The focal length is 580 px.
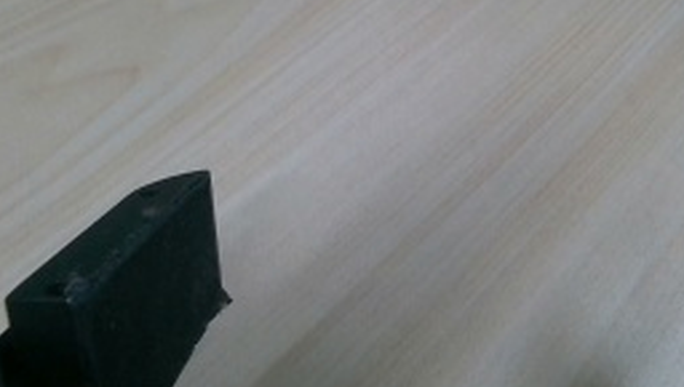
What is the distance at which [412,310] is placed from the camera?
122mm

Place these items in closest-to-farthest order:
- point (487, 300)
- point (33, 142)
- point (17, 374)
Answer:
1. point (17, 374)
2. point (487, 300)
3. point (33, 142)

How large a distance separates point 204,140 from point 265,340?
53 millimetres

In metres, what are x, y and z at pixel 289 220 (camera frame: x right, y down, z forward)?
(-0.011, 0.006, 0.134)

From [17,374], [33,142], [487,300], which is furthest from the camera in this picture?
[33,142]

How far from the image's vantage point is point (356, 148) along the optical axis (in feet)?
0.47

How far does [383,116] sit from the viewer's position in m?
0.15

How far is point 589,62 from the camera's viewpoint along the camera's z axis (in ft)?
0.50

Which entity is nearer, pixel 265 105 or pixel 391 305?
pixel 391 305

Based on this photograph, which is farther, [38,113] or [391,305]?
[38,113]

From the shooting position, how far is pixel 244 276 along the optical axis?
0.13 m

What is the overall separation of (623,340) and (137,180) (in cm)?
11.4

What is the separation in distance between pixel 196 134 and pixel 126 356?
8.3 centimetres

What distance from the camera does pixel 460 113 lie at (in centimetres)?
14.6

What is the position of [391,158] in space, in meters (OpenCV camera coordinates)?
(0.012, -0.009, 0.141)

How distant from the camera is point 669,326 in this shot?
11.6cm

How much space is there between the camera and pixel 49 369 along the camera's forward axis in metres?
0.07

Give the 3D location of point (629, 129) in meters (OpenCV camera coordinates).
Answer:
(0.074, -0.016, 0.141)

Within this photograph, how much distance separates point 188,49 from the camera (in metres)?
0.16

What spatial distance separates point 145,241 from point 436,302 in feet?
0.22

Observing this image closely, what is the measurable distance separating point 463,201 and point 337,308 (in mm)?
38

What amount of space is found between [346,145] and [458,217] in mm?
33
